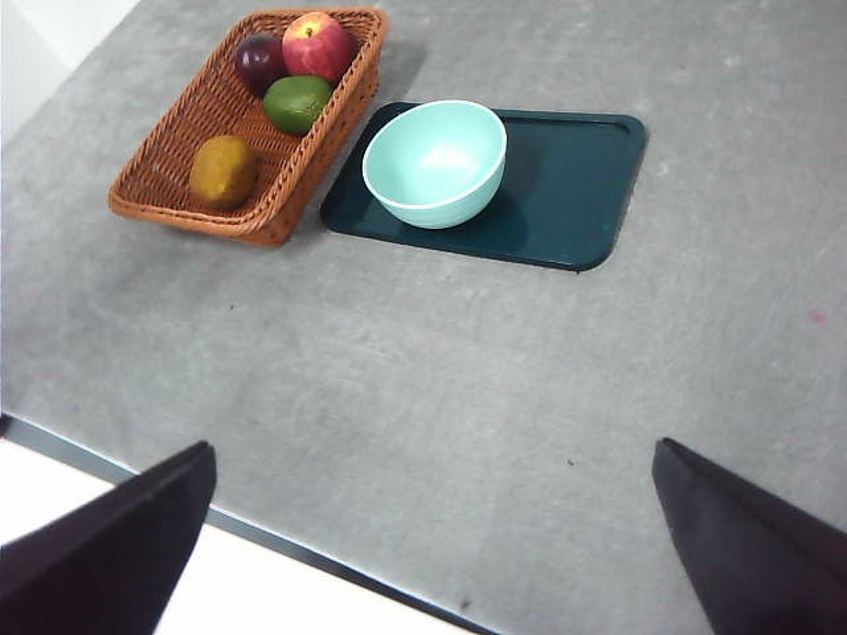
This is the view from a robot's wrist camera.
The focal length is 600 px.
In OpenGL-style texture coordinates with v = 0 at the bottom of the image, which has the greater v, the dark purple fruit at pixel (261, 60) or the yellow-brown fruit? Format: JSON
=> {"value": "the dark purple fruit"}
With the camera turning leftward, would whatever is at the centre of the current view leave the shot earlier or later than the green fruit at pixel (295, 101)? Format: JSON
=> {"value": "earlier"}
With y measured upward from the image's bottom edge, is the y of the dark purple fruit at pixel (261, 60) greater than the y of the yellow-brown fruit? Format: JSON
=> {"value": "yes"}
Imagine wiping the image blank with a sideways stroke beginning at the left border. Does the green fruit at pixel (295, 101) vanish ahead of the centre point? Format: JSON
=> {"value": "yes"}
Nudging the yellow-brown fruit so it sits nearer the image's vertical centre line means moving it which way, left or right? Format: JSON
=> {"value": "right"}
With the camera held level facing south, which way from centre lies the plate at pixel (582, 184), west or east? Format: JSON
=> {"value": "west"}
